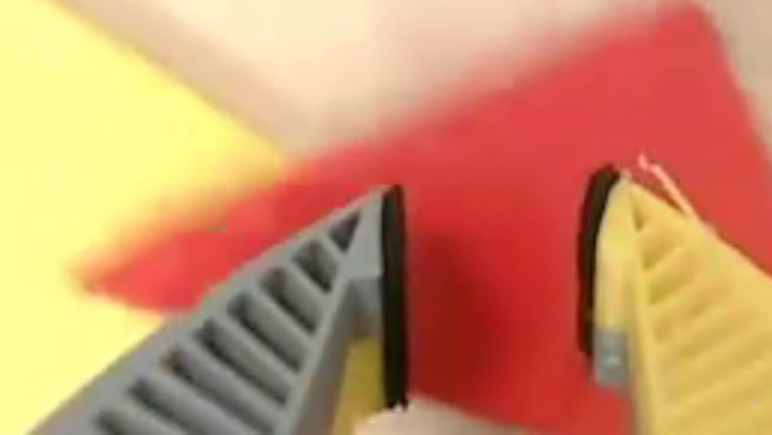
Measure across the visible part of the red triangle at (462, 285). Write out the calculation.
Real span ≈ 3.5 cm
Edge pixels: (393, 133), (530, 431)
Apparent span = √((530 − 393)² + (431 − 133)²) = 328 px
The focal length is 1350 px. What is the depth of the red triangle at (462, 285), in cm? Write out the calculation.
Depth = focal length × real span / apparent span = 1350 × 3.5 / 328 = 14.4 cm
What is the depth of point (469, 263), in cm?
14.5
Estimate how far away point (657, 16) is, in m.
0.150
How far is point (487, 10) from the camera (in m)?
0.149
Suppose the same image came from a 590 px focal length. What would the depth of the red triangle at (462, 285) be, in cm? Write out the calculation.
Depth = focal length × real span / apparent span = 590 × 3.5 / 328 = 6.3 cm
